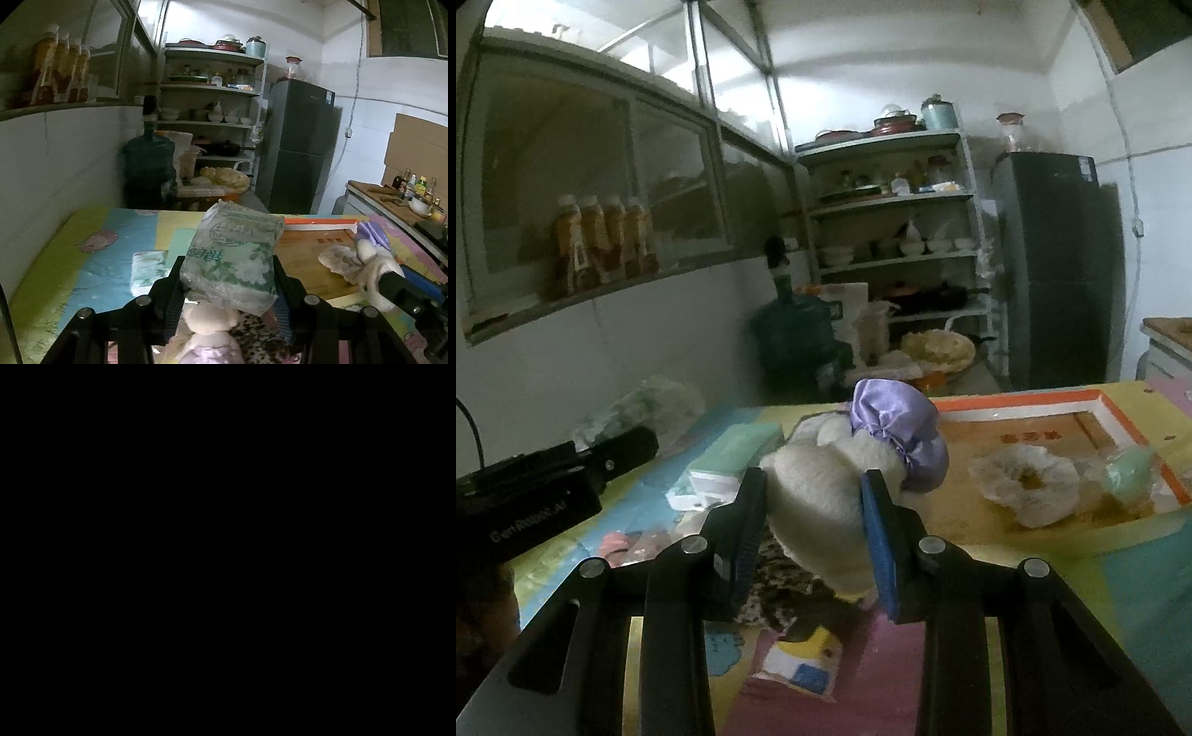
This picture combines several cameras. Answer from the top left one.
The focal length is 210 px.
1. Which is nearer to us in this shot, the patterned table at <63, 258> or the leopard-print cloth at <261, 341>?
The leopard-print cloth
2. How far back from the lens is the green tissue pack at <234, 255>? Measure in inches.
3.9 inches
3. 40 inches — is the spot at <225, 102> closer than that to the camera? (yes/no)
No
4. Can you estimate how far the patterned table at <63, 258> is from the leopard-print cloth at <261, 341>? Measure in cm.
35.7 centimeters
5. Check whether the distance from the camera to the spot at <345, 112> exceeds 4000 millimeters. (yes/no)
No
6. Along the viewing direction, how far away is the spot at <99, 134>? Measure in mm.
622 millimeters
